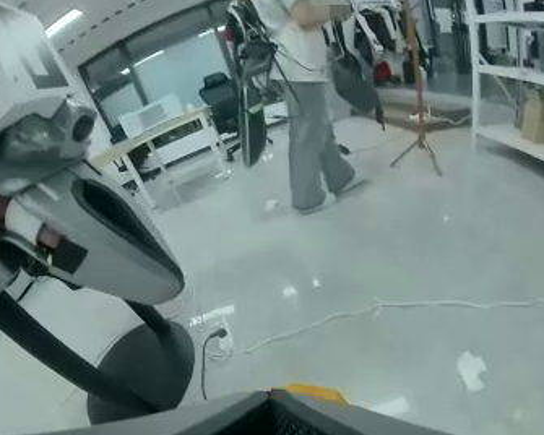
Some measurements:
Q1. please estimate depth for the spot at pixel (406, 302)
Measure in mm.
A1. Looks like 760 mm.

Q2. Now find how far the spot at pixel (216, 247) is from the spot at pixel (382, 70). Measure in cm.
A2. About 436.7 cm apart.

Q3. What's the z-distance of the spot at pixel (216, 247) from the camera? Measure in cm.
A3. I'd say 147.5 cm.

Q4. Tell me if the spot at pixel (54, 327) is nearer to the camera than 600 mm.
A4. No.

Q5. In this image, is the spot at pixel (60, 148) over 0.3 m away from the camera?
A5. No.

